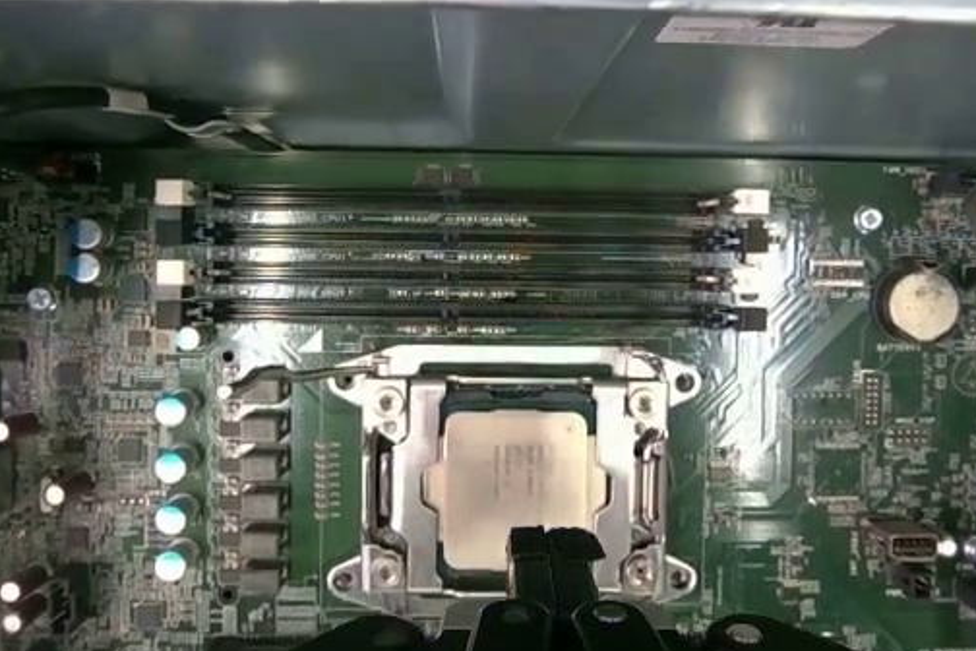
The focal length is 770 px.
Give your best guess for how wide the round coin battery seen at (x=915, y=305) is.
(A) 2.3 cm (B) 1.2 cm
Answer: A
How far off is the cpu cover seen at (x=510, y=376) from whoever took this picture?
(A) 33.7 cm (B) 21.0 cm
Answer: B
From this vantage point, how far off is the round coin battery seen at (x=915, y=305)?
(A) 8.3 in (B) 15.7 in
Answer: A
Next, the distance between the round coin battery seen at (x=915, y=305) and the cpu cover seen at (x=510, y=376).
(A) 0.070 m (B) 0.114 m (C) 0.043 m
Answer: B
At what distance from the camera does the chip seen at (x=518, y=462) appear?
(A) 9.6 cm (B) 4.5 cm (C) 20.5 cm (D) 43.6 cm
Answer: C
